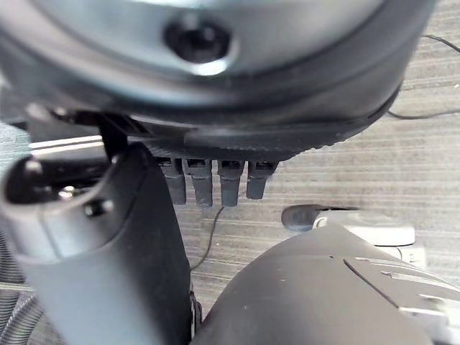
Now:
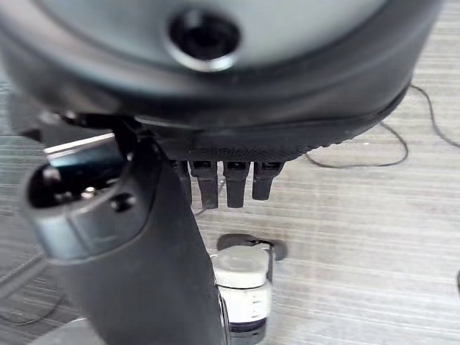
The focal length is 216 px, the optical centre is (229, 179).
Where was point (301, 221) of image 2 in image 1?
[380, 184]
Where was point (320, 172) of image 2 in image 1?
[401, 126]
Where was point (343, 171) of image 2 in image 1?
[430, 122]
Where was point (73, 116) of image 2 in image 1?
moved
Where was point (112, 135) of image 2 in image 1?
moved
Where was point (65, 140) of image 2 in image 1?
moved
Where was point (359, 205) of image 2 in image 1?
[453, 160]
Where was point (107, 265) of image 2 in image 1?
moved
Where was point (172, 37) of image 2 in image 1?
on the gripper
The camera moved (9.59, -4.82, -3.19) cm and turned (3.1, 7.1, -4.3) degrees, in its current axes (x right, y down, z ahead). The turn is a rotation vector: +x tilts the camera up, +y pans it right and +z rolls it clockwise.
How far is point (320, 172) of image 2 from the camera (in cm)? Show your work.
Same point in image 1: (401, 126)
Lens distortion: small
With the camera's turn undone = (401, 126) rotated by (-3.1, -7.1, 4.3) degrees = (362, 153)
Shift in x = 362 - 320 = 42 px
Pixels from centre = 362 - 229 = 133 px
Depth = (focal length × move right - pixels from centre × move ahead) / shift = (216 × 9.59 - 133 × (-3.19)) / 42 = (2071.44 - (-424.27)) / 42 = 2495.71 / 42 = 59.4 cm
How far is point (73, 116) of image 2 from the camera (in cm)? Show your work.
Same point in image 1: it moved, so can't triangulate
Depth by eye ≈ 4.8 cm
